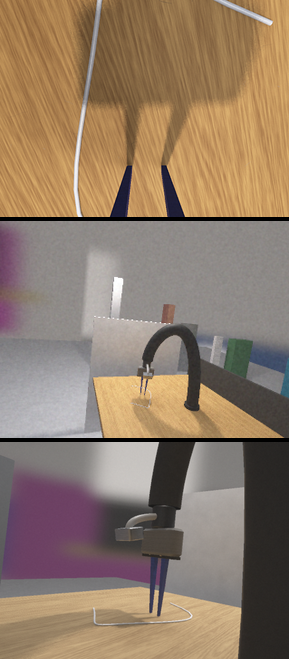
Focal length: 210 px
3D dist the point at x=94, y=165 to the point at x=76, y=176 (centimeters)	1.6
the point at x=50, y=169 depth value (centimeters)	16.4
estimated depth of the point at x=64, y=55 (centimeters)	14.3
